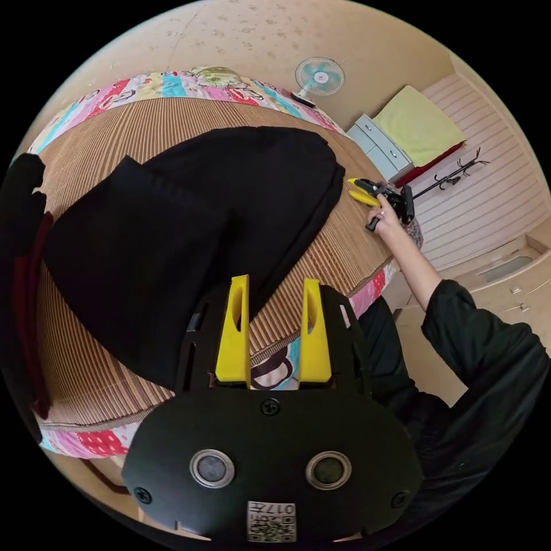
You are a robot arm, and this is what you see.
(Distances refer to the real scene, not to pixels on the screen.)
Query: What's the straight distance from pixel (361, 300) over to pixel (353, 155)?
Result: 1002 millimeters
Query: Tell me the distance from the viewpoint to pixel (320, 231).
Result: 378 millimeters
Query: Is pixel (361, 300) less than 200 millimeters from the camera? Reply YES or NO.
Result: NO
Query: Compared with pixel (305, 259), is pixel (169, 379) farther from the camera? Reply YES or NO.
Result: NO
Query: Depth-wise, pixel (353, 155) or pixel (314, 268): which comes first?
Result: pixel (314, 268)
